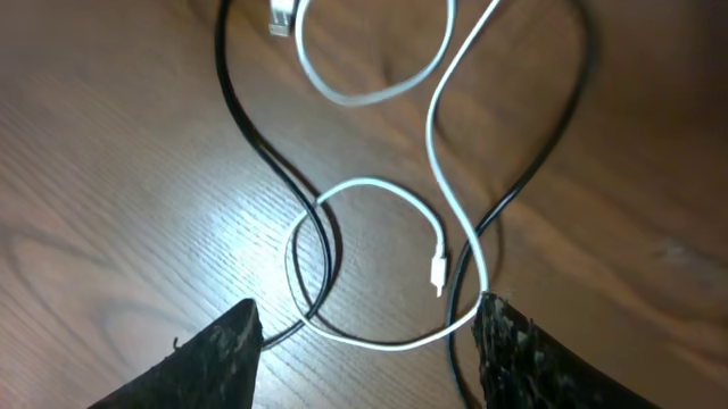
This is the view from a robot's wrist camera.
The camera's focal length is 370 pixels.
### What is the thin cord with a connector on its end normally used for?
Charging devices or transferring data

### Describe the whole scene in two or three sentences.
A thin white cable and darker cables lie in loose curves across a brown wood-grain surface, crossing each other in places. Two black gripper fingers reach in from the bottom edge, and light reflects off the surface on the left.

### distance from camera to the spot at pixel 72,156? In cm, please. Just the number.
26.0

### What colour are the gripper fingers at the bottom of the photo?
Black

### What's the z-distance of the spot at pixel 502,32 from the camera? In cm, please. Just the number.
19.7

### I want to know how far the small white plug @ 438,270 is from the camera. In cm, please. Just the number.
22.3

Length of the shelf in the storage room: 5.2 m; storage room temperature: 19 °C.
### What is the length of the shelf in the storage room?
5.2 m

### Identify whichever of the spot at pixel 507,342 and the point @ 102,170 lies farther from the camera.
point @ 102,170

